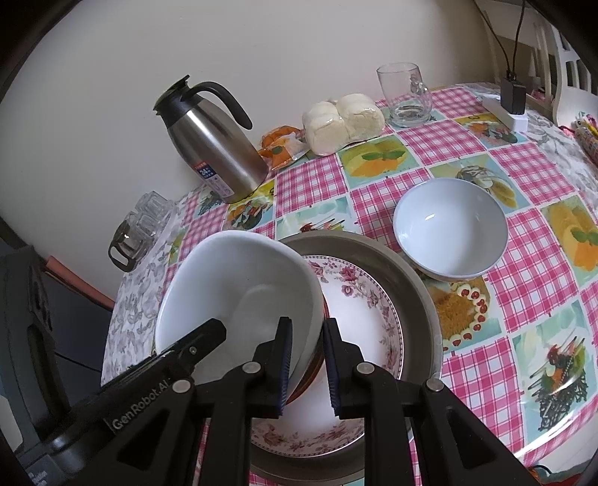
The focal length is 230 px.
- proximity winner the point at x=377, y=125 vs the point at x=165, y=250: the point at x=377, y=125
- the point at x=395, y=357 camera depth: 143 mm
- closer to viewer the point at x=472, y=321 vs the point at x=280, y=261: the point at x=280, y=261
- camera range to the point at x=218, y=190: 427 mm
- measured depth of the point at x=168, y=129: 319 mm
- estimated 3D distance, the point at x=472, y=321 to the point at x=165, y=250: 621 mm
